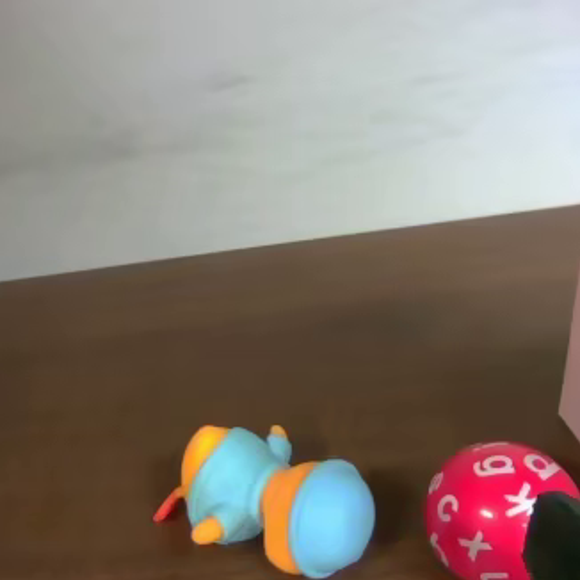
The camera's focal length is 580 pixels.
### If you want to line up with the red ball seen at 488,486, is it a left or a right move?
right

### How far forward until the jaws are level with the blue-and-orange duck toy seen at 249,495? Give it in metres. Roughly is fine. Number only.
0.14

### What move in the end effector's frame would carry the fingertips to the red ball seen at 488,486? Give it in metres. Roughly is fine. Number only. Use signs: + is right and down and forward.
0.09, 0.09, 0.11

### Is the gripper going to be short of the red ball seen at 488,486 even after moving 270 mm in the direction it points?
No

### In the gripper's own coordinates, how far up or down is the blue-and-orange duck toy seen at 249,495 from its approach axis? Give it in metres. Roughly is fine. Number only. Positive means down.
0.13

